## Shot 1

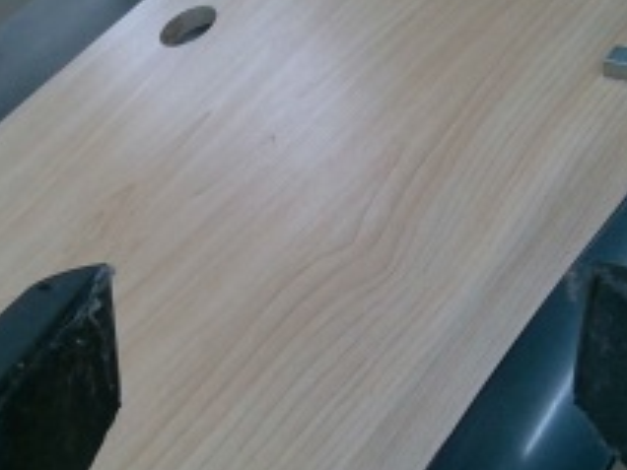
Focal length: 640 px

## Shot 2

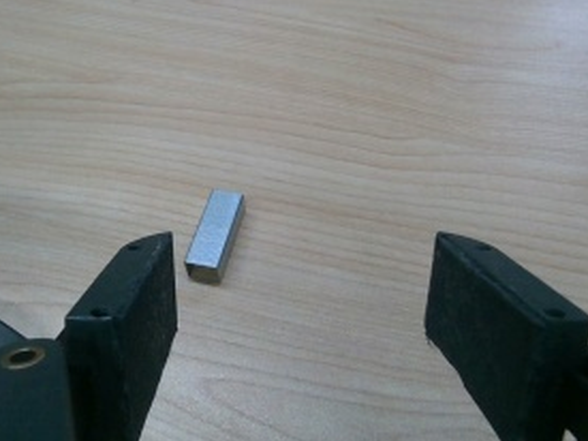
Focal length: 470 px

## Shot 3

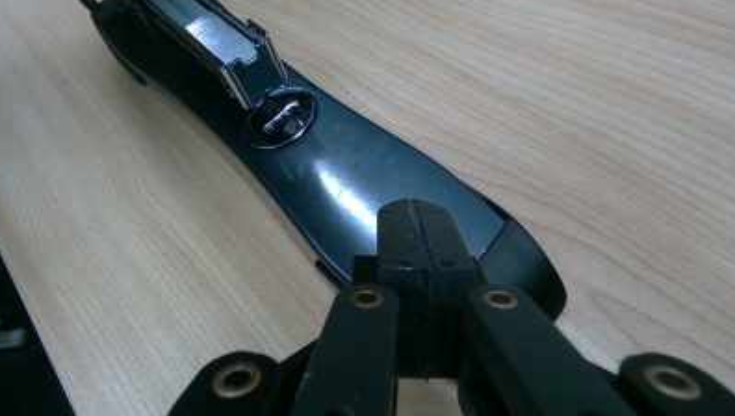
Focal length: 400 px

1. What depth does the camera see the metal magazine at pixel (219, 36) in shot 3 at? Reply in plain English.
It's 13.0 cm away.
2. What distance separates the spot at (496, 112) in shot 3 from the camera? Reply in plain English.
15.1 cm or so.
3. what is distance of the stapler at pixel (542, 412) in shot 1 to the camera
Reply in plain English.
I'd estimate 15.2 cm.
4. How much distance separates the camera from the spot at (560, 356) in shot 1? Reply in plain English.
15.9 cm.
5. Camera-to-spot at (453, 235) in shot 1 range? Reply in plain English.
Roughly 30.5 cm.
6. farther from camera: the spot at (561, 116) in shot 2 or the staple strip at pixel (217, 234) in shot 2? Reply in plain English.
The spot at (561, 116) in shot 2, by depth.
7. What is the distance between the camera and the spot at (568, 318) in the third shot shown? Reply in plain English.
It's roughly 11.4 cm from the lens.
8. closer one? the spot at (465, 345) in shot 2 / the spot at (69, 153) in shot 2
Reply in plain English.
Pretty sure it's the spot at (465, 345) in shot 2.
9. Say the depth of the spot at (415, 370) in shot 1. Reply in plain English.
26.9 cm or so.
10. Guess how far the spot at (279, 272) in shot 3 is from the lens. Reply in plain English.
Maybe 13.5 cm.
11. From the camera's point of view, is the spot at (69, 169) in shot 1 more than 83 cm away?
no
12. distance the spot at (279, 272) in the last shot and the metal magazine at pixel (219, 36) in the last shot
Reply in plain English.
They're about 7.9 cm apart.
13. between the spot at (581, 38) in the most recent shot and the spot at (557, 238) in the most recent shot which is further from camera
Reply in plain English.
The spot at (581, 38) in the most recent shot, it's more distant.
